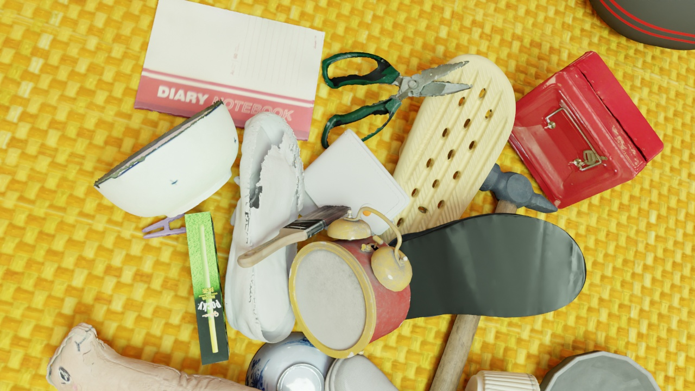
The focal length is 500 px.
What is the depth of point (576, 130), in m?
0.58
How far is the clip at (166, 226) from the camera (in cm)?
56.6
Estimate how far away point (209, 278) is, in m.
0.52
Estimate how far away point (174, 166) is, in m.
0.49
